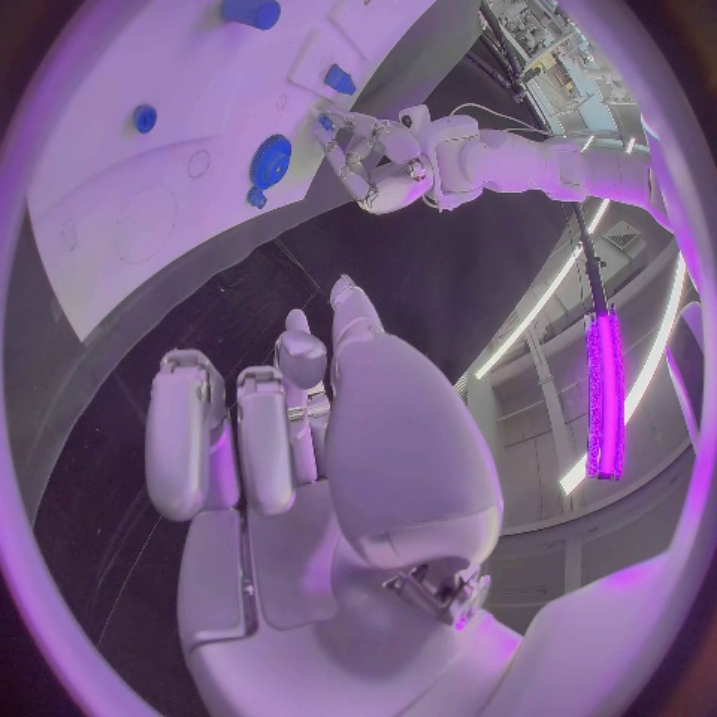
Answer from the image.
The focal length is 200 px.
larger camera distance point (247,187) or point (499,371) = Point (499,371)
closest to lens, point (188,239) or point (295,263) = Point (188,239)
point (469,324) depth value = 1.014 metres
